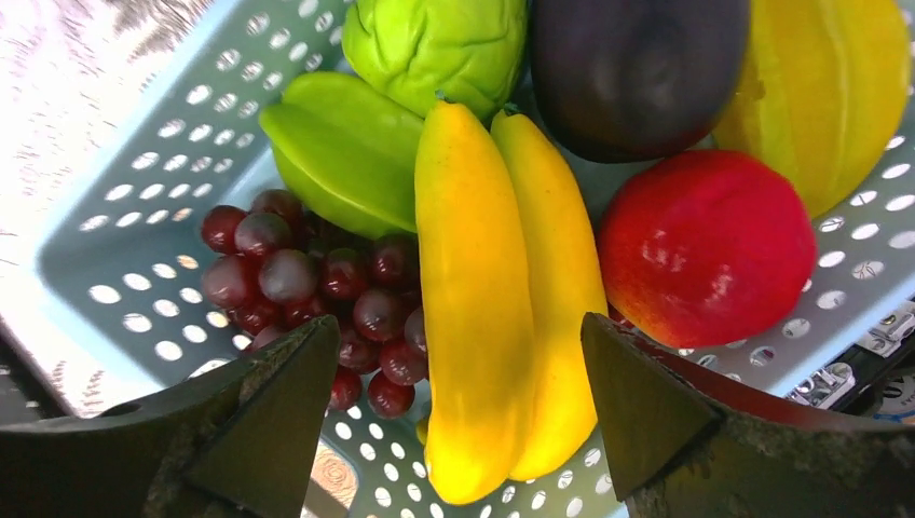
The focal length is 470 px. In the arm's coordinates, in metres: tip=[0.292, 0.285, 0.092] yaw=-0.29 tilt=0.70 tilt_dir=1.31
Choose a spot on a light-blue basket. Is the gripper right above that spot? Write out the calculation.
Light-blue basket: pixel (119, 256)
Where the gripper would land: (459, 321)
Gap right in the image ≈ -0.130 m
Gap up in the image ≈ 0.017 m
Image right, in the arm's axes = (cos(yaw), sin(yaw)) = (cos(-0.29), sin(-0.29)) = (0.958, -0.286)
Image up, in the arm's axes = (-sin(yaw), cos(yaw)) = (0.286, 0.958)
Move = gap right × image right + gap up × image up = -0.130 × (0.958, -0.286) + 0.017 × (0.286, 0.958) = (-0.120, 0.053) m
New position = tip + move = (0.292, 0.285) + (-0.120, 0.053) = (0.172, 0.338) m
Length of the move = √((-0.120)² + 0.053²) = 0.131 m
Lined up (within 0.02 m)? 0.131 ≥ 0.02, so no
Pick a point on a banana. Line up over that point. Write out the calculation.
Banana: pixel (567, 286)
Where the gripper would land: (459, 321)
Gap right in the image ≈ 0.037 m
Gap up in the image ≈ 0.008 m
Image right, in the arm's axes = (cos(yaw), sin(yaw)) = (cos(-0.29), sin(-0.29)) = (0.958, -0.286)
Image up, in the arm's axes = (-sin(yaw), cos(yaw)) = (0.286, 0.958)
Move = gap right × image right + gap up × image up = 0.037 × (0.958, -0.286) + 0.008 × (0.286, 0.958) = (0.038, -0.003) m
New position = tip + move = (0.292, 0.285) + (0.038, -0.003) = (0.330, 0.282) m
Length of the move = √(0.038² + (-0.003)²) = 0.038 m
Lined up before moving (within 0.02 m)? 0.038 ≥ 0.02, so no
